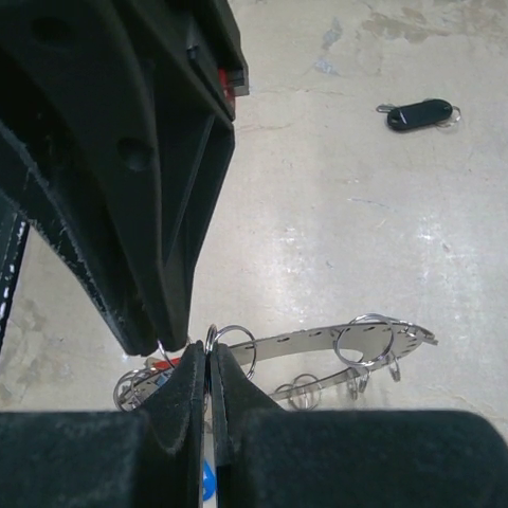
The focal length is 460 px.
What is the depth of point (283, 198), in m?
0.347
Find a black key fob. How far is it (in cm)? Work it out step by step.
Pixel: (419, 115)
Endpoints: (386, 122), (452, 107)
Apparent span = sqrt((452 - 386)^2 + (122 - 107)^2) = 68 px
True span: about 5.1 cm
Distance from the camera = focal length * true span / apparent span = 460 * 5.1 / 68 = 34.5 cm
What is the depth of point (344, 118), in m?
0.370
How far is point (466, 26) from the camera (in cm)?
39.0
